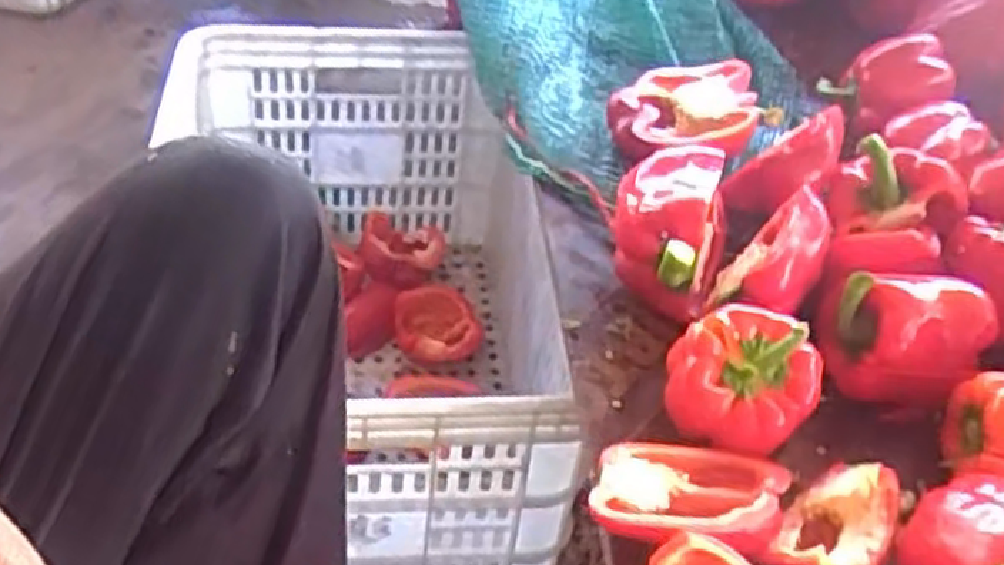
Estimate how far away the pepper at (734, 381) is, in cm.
56.9
